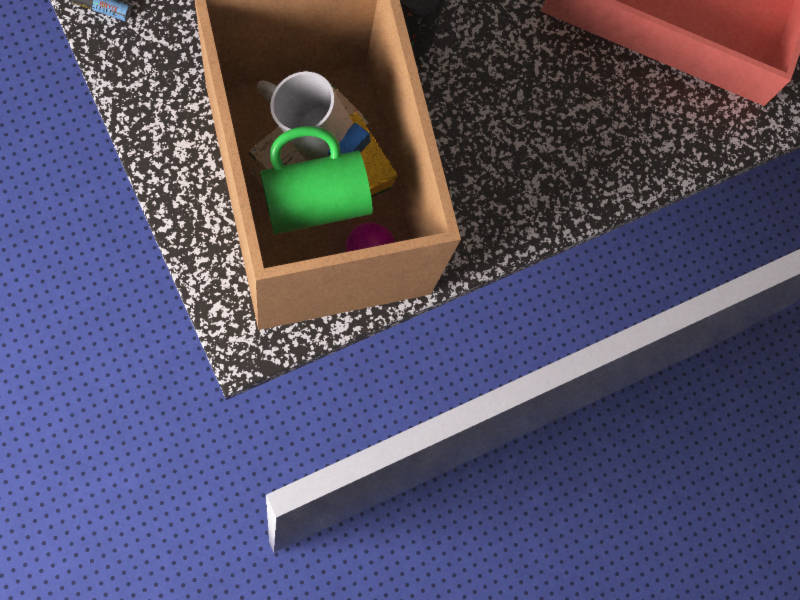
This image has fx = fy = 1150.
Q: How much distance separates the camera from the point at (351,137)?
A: 1.2 metres
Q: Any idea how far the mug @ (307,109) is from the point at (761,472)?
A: 1.4 metres
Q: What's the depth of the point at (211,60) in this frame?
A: 1.1 metres
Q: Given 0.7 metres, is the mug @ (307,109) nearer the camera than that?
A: No
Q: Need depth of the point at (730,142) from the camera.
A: 1.4 metres
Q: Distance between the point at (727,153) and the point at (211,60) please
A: 0.6 metres
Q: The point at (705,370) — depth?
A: 2.3 metres
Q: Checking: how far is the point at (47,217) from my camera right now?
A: 2.2 metres
